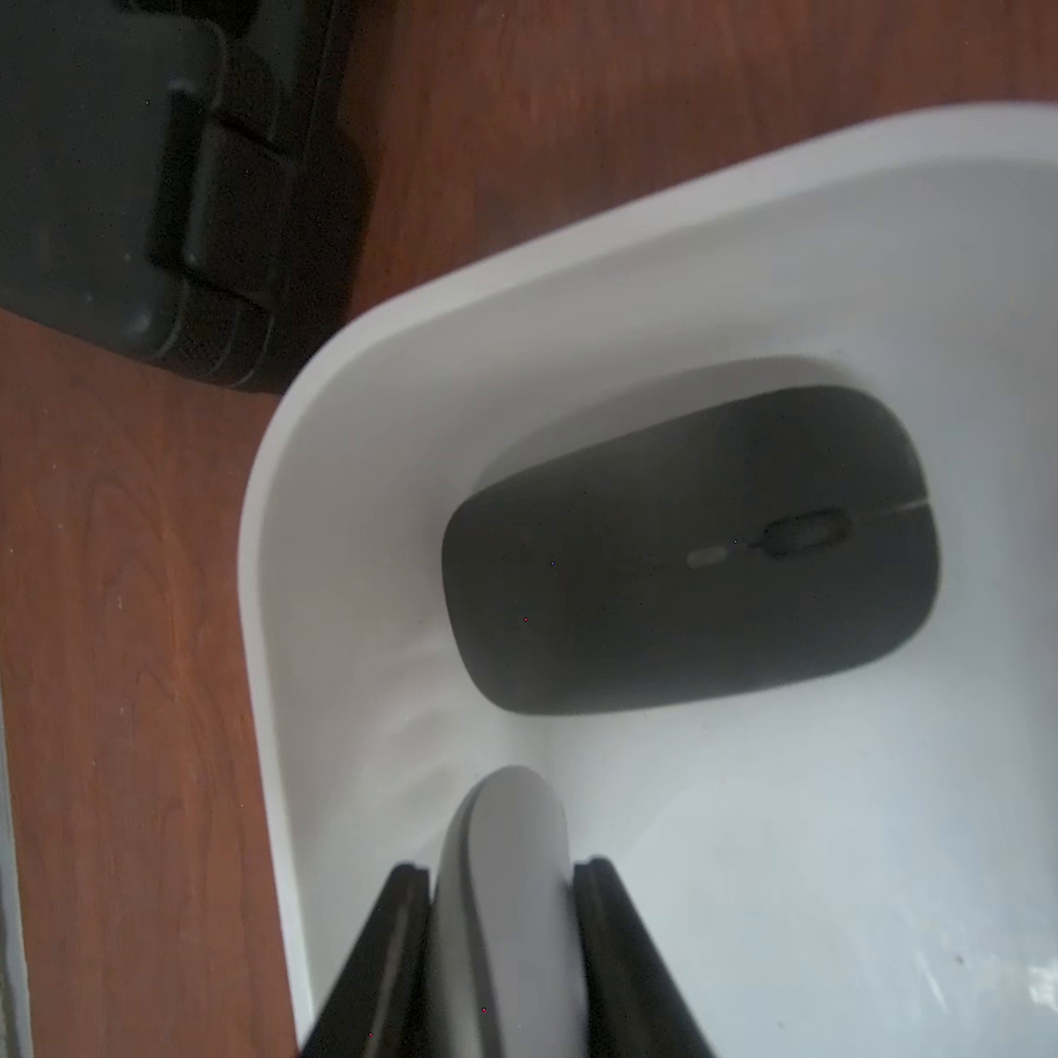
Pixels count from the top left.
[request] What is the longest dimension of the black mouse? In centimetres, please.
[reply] Around 10.9 cm.
